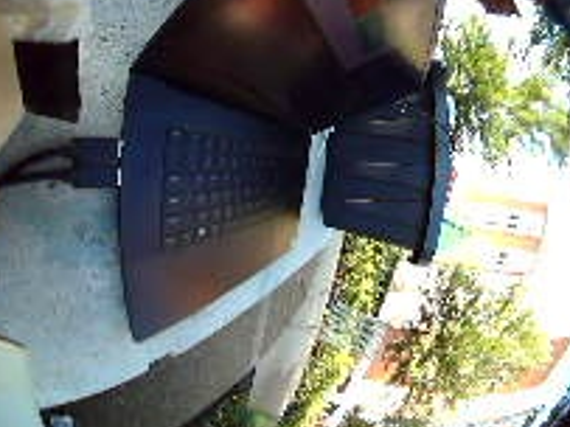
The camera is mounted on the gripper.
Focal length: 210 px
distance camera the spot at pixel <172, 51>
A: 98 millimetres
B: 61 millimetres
A
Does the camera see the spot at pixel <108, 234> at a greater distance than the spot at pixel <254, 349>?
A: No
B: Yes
A
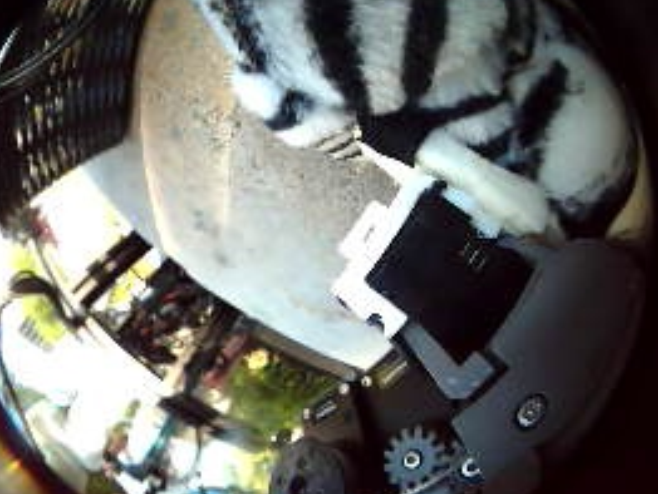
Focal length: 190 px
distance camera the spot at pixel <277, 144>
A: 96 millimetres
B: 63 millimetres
A
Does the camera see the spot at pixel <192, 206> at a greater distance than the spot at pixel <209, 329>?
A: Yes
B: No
B
